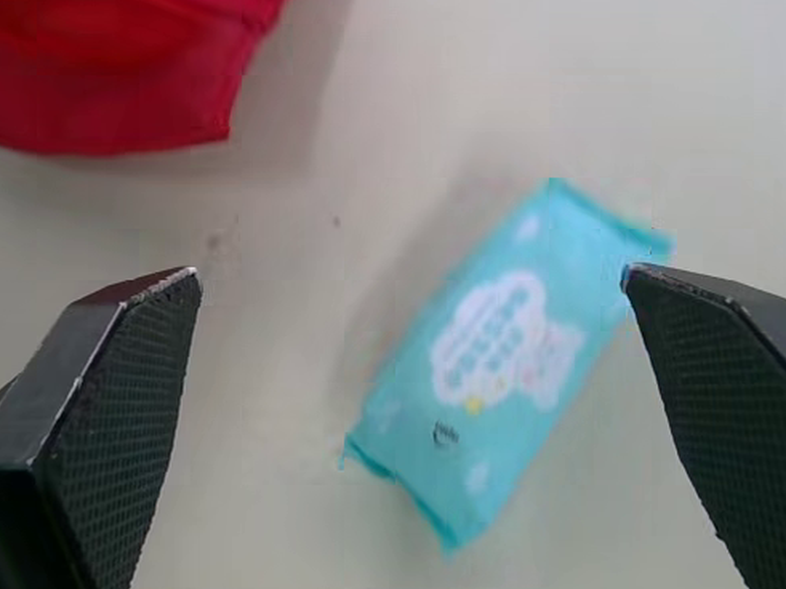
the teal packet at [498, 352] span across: 5 cm.
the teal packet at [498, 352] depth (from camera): 16 cm.
